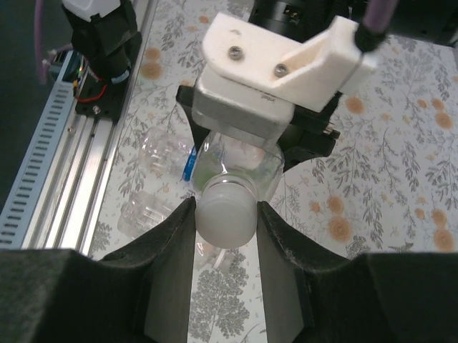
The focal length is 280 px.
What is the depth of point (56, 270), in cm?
3.4
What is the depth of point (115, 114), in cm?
46.7
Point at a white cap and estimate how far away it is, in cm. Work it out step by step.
Position in the image: (226, 211)
Endpoints: (226, 183), (226, 248)
Size in the image = 248 − 183 = 65 px
True size ≈ 3.3 cm
Distance = focal length × true size / size in the image = 280 × 3.3 / 65 = 14.2 cm
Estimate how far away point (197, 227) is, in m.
0.141
